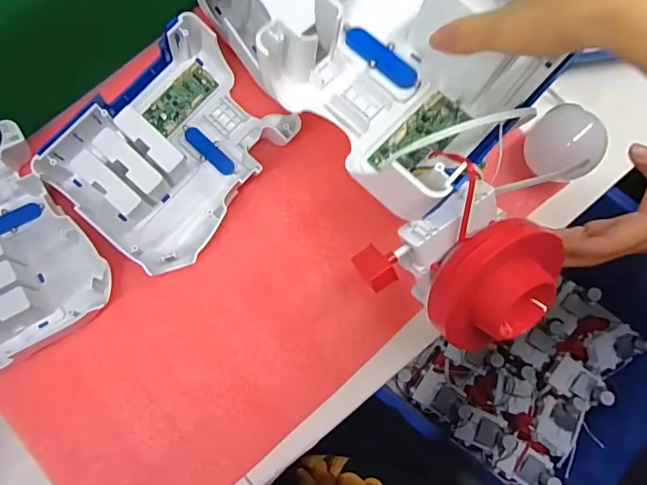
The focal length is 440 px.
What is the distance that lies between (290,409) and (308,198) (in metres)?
0.19

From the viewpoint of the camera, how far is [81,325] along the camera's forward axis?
369mm

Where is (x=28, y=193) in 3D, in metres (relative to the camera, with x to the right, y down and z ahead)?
(-0.268, -0.044, 0.380)

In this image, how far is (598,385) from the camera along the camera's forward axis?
2.555 feet

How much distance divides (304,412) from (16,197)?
323mm

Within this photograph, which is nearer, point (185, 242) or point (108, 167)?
point (108, 167)

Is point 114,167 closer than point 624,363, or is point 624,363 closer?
point 114,167

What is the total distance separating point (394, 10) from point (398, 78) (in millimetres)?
82

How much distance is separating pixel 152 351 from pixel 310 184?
8.17 inches

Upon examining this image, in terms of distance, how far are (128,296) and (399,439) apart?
357 millimetres

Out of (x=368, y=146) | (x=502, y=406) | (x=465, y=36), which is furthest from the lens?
(x=502, y=406)

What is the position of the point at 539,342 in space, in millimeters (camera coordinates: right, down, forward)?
(377, 178, 803)

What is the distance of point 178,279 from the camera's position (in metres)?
0.39

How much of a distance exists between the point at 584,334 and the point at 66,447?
820 mm

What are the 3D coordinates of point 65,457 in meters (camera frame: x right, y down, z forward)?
(-0.225, 0.188, 0.358)

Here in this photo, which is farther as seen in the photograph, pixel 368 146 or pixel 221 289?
pixel 221 289

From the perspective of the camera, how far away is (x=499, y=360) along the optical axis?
2.506 feet

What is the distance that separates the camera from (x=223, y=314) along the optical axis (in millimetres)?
384

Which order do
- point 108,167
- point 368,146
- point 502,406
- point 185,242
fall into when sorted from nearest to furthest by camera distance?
point 368,146
point 108,167
point 185,242
point 502,406

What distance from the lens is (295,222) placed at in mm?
399

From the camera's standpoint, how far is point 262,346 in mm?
381

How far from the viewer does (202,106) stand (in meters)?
0.40

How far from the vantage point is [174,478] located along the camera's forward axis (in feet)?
1.19
